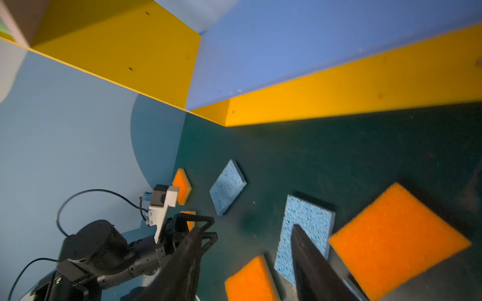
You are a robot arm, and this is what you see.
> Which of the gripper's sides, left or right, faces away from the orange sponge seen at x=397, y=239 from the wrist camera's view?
left
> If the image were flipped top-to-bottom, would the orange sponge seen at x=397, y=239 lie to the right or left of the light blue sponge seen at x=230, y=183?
right
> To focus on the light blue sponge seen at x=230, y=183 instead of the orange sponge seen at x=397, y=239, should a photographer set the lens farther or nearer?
farther
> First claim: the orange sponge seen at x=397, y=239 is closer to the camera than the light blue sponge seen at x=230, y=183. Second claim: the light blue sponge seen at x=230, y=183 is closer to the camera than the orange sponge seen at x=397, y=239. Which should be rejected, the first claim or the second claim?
the second claim
